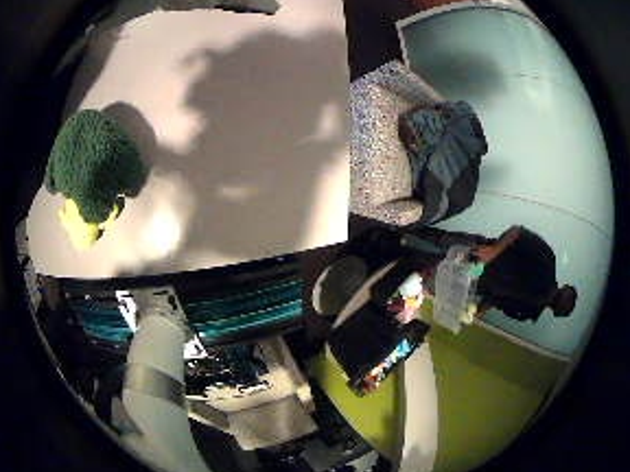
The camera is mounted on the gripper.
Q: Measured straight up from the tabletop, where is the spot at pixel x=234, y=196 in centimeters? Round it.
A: 0 cm
